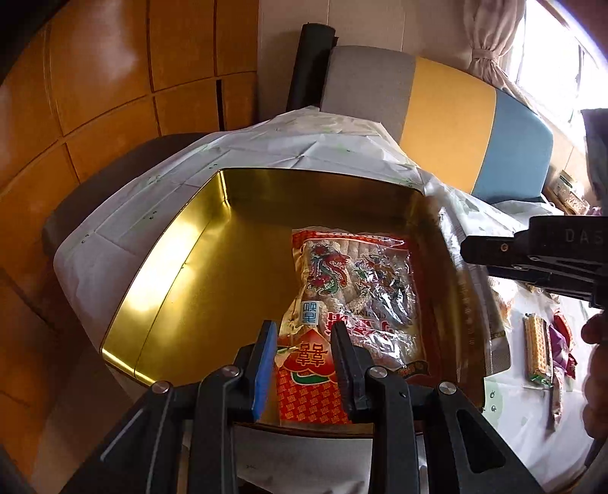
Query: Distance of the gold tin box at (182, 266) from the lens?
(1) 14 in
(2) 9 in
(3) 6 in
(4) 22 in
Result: 2
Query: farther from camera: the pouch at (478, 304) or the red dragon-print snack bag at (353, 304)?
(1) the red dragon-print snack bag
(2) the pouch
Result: 1
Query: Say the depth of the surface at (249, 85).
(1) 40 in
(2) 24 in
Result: 1
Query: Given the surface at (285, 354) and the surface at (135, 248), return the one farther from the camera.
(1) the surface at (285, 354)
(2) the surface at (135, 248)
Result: 2
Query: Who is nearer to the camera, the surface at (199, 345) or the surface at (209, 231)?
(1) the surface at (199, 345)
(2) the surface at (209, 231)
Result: 1
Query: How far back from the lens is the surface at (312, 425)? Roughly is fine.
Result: 5 in
